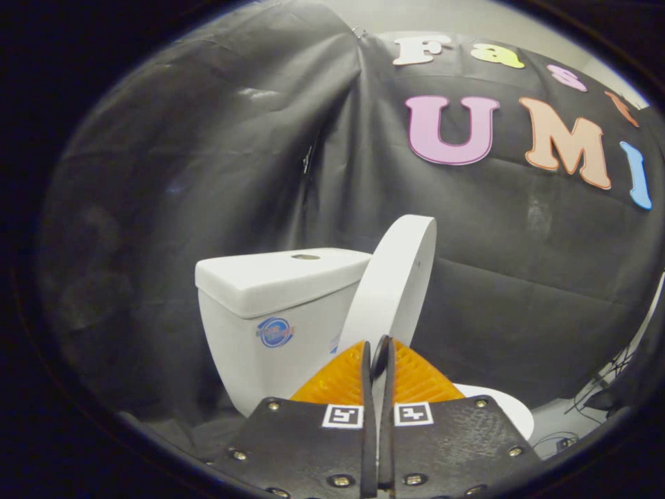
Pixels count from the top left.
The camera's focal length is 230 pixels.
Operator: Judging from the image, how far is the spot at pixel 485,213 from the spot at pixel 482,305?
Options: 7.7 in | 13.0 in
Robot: 13.0 in
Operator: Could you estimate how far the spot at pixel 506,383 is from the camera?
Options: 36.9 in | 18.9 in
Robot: 18.9 in
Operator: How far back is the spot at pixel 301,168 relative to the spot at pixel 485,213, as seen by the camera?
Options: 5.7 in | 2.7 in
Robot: 5.7 in
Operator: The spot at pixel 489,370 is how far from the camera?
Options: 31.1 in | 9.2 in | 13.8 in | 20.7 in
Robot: 20.7 in
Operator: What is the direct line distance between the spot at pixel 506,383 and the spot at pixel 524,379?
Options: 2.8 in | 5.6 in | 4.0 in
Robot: 2.8 in
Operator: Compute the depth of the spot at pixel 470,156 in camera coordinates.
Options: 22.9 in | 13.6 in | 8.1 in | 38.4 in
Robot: 22.9 in
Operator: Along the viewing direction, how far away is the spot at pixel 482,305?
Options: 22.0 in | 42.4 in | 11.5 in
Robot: 22.0 in
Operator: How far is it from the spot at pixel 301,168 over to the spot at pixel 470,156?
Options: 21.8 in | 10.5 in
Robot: 21.8 in
